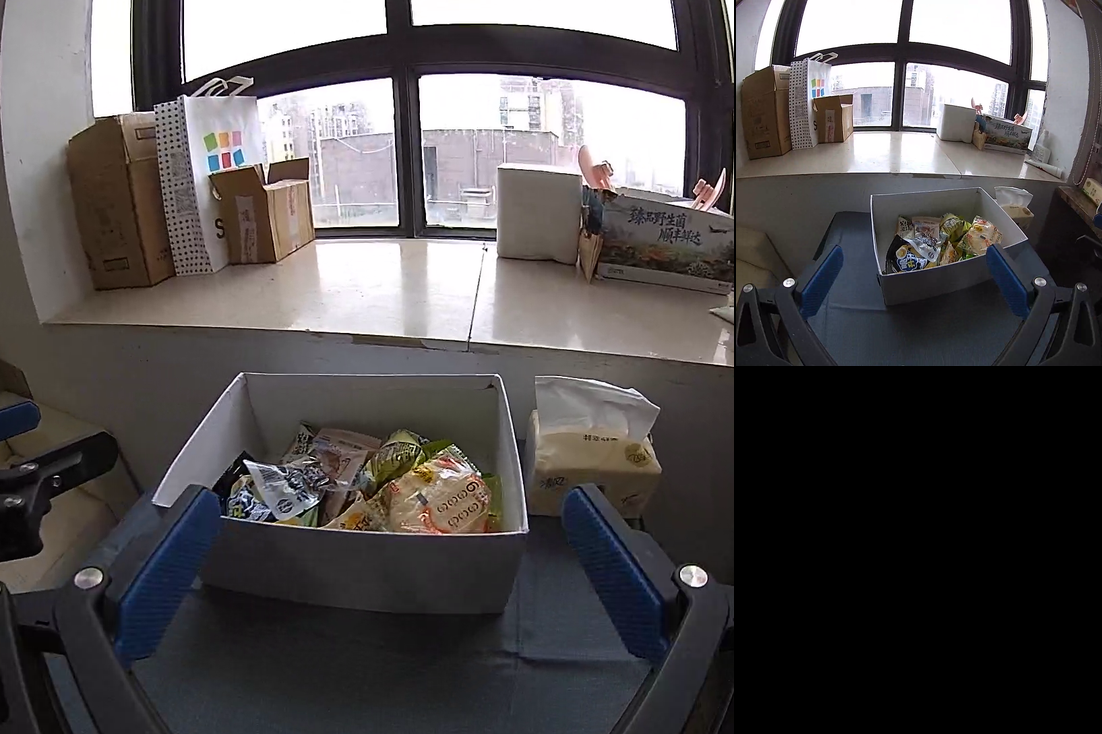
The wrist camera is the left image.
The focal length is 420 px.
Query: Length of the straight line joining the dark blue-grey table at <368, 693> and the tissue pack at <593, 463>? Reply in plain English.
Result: roughly 286 millimeters
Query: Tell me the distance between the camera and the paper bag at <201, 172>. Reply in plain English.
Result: It's about 759 millimeters away.
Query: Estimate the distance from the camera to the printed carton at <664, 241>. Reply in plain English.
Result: Somewhere near 575 millimeters.
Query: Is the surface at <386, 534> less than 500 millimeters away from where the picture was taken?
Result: yep
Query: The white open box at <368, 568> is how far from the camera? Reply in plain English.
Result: It's 280 millimeters away.
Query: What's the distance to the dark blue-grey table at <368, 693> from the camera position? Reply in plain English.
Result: Roughly 250 millimeters from the viewpoint.
